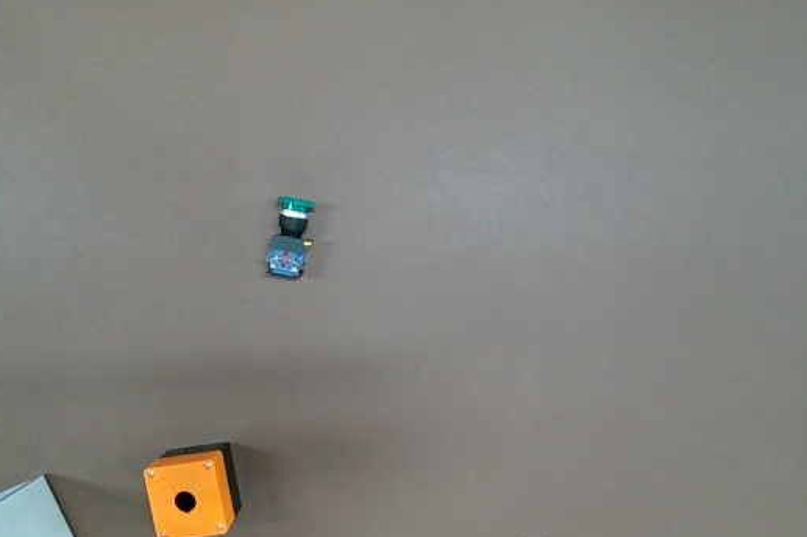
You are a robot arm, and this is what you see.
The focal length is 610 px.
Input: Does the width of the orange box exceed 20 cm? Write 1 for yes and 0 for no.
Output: 0
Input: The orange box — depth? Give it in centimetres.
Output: 60.0
